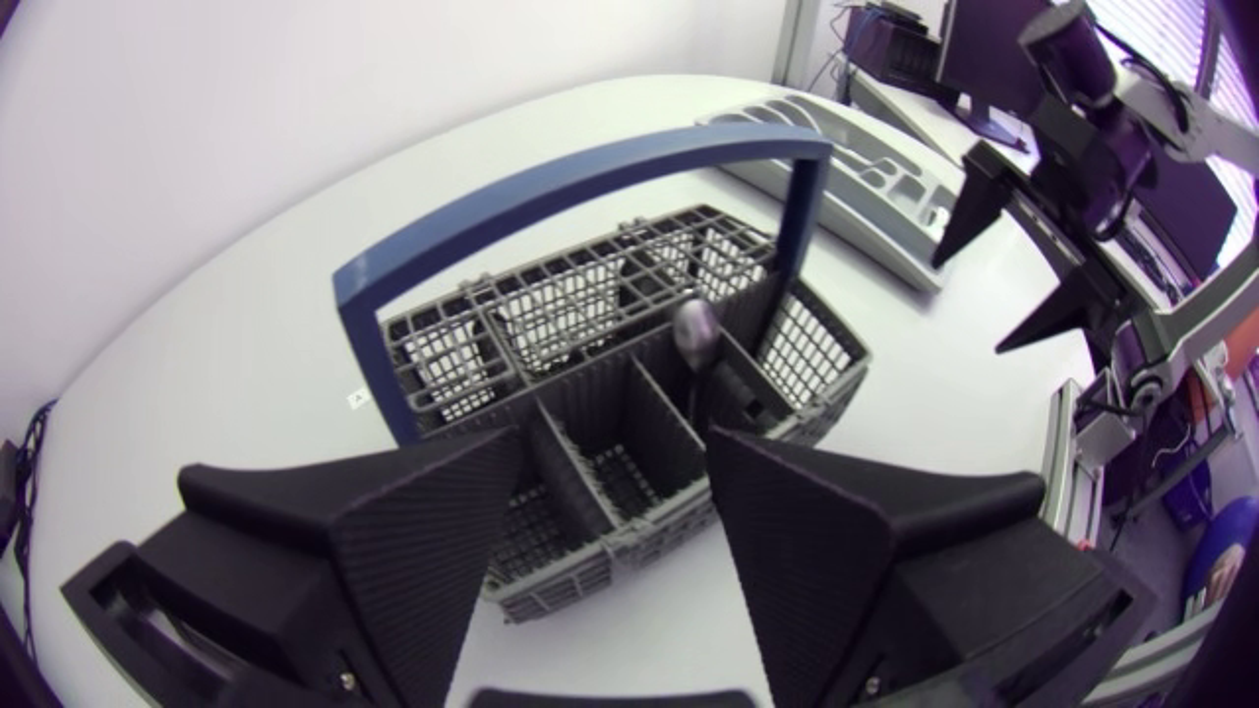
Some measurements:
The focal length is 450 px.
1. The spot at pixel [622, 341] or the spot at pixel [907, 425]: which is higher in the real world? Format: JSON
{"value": "spot at pixel [622, 341]"}
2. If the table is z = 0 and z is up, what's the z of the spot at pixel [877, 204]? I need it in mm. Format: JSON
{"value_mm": 37}
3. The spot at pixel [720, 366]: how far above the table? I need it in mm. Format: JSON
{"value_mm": 93}
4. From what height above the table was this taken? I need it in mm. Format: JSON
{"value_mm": 283}
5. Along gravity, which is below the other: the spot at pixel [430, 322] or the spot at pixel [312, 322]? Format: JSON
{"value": "spot at pixel [312, 322]"}
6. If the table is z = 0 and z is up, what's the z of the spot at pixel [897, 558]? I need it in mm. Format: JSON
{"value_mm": 234}
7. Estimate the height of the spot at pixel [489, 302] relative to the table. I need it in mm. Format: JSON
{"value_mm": 123}
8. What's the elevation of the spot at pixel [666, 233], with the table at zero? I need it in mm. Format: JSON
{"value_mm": 120}
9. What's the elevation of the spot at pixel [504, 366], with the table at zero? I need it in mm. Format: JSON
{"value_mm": 108}
